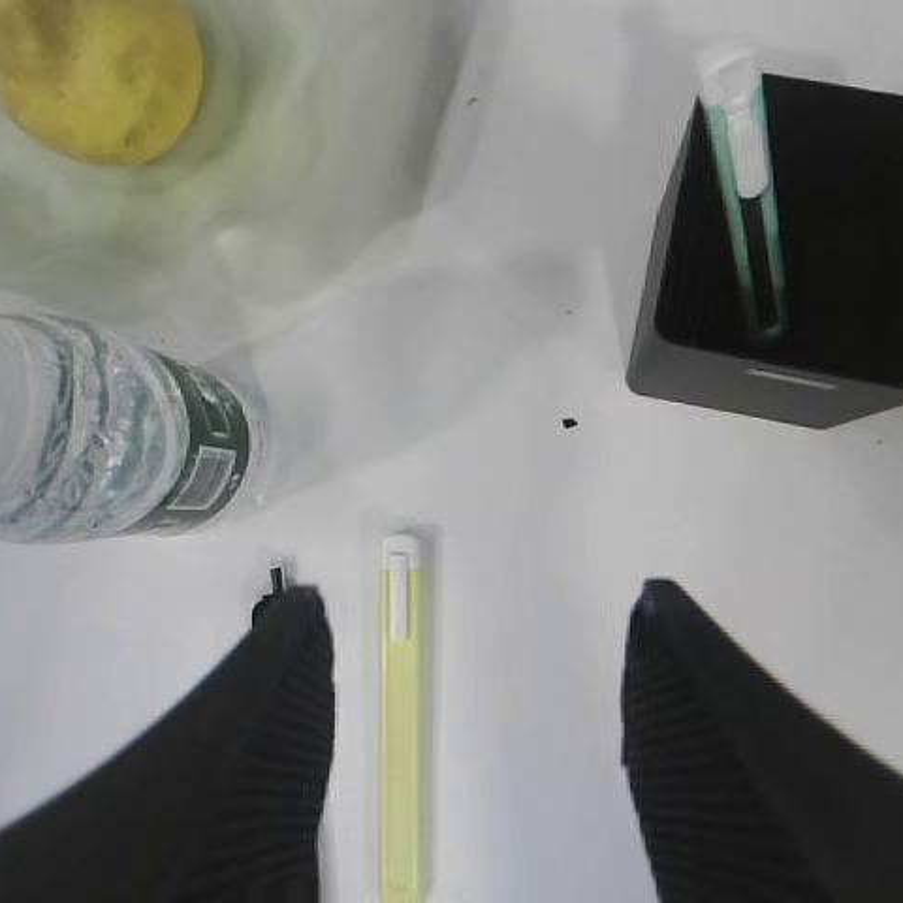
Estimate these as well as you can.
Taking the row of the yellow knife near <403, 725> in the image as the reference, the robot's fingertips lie above it.
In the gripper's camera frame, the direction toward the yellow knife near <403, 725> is down.
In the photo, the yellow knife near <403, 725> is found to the left of the gripper.
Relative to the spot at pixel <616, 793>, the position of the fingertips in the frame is higher.
